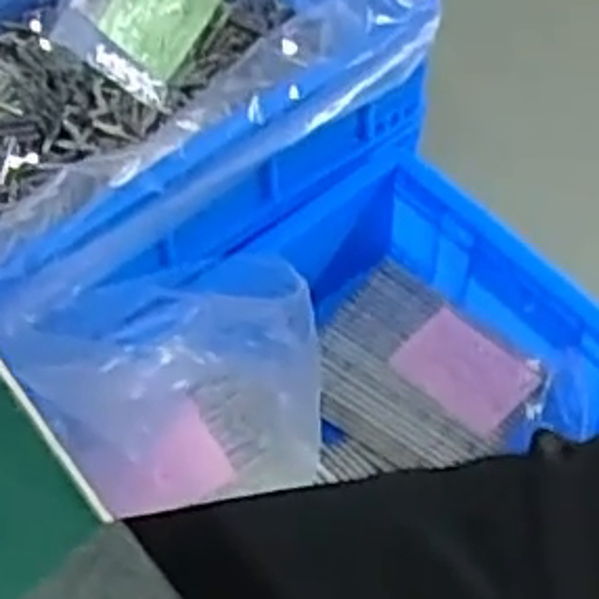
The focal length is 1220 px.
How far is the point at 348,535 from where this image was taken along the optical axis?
43.9 cm

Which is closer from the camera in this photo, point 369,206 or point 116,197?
point 116,197

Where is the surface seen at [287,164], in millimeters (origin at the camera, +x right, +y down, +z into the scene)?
(-8, -95, 862)

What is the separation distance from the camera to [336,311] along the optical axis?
2.957 feet

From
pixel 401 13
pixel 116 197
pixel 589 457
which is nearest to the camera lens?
pixel 589 457

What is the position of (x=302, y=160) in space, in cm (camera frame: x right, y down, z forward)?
(0.2, -9.9, 87.4)

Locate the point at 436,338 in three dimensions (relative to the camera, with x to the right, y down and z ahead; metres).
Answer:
(0.100, 0.029, 0.889)

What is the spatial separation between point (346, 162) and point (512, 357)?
0.605 feet

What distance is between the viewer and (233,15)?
3.091ft

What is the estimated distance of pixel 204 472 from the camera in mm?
801

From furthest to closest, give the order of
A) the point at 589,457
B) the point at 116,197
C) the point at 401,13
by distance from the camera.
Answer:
the point at 401,13 → the point at 116,197 → the point at 589,457

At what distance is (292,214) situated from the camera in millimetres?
871

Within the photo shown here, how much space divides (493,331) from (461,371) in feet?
0.16

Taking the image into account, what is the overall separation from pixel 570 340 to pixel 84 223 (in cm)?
34.1

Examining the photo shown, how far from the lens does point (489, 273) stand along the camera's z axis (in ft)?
2.90

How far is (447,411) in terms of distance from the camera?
34.01 inches

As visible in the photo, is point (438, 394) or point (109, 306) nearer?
point (109, 306)

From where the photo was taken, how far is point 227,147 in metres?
0.78

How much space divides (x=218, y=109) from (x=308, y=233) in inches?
4.27

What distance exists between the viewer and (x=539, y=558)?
40.2 cm

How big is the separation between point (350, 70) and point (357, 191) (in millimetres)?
111

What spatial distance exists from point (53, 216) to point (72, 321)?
0.387ft
